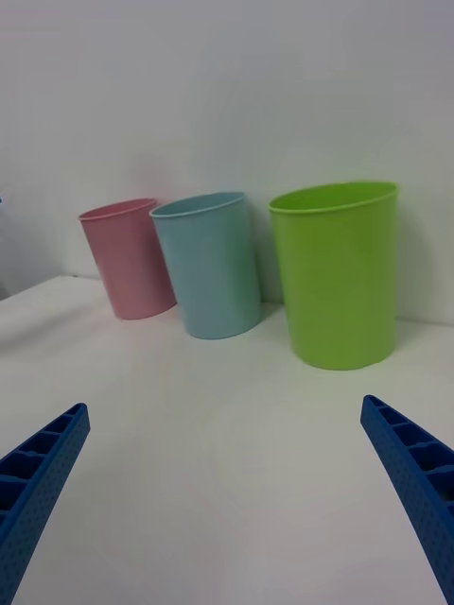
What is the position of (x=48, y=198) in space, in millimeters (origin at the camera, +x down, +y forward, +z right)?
(-287, 995, -470)

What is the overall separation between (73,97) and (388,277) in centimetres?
70.9

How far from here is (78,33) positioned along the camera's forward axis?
653 millimetres

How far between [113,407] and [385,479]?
1.171 feet

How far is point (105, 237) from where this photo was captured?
67.0cm

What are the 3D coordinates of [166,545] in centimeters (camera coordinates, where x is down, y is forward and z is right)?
(22.1, 33.7, -5.1)

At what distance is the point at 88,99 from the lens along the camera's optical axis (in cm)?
72.9

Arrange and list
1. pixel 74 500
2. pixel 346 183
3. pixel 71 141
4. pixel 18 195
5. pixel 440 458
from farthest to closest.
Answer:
pixel 18 195, pixel 71 141, pixel 346 183, pixel 74 500, pixel 440 458

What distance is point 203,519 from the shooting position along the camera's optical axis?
35.2cm

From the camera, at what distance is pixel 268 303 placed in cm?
72.2

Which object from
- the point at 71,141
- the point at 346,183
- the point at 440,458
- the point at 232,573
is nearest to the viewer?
the point at 440,458

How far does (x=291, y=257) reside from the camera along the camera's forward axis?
44.3 cm

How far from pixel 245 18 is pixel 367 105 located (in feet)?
0.66

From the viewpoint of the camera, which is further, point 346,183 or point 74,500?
point 346,183

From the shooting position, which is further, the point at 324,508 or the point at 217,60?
the point at 217,60

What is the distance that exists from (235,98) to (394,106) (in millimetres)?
230

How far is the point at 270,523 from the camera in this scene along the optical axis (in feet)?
1.09

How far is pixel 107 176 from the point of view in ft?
2.64

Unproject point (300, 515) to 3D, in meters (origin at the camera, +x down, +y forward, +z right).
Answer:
(0.191, 0.334, 0.070)

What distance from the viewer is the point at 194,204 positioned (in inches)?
26.14

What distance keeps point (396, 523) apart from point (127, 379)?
16.01 inches

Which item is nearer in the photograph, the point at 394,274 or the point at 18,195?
the point at 394,274

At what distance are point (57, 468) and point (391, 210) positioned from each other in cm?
39.9
